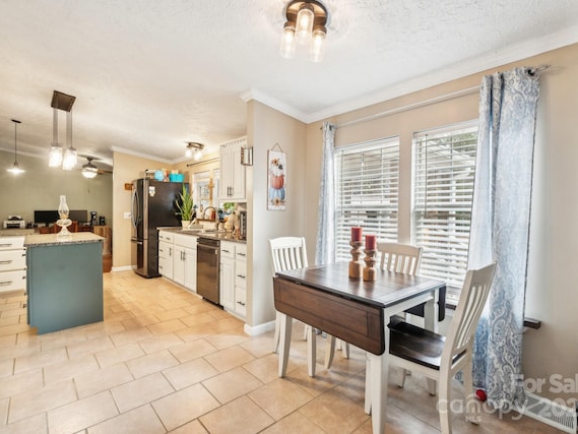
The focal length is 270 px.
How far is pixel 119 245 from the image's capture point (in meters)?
5.47

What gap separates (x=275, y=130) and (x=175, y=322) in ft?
7.88

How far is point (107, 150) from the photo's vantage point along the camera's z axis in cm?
559

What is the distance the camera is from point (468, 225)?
2.11 m

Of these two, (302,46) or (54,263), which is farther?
(54,263)

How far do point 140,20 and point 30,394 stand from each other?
8.42ft

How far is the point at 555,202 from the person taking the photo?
1.72 meters

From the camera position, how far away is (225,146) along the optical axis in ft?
11.6

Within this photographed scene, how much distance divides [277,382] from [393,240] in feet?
5.16

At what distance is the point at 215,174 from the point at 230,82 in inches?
105

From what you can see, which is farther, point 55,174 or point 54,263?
point 55,174

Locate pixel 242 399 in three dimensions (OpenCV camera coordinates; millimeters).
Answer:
(-310, 1212, 1817)

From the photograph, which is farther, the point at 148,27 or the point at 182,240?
the point at 182,240

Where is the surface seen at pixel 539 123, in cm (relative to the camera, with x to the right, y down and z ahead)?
(165, -61, 179)

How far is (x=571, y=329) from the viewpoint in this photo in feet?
5.49

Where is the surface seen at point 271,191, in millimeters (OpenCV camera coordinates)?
(-186, -275, 2956)

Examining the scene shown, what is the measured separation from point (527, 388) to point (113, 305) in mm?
4276

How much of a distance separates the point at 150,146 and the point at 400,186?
4563 millimetres

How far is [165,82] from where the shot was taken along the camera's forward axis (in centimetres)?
259

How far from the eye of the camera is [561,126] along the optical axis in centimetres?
171

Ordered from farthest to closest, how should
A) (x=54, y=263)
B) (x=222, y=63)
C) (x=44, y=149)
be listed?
(x=44, y=149), (x=54, y=263), (x=222, y=63)

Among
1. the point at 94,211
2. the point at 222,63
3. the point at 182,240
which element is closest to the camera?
the point at 222,63

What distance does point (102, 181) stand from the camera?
7.47 meters
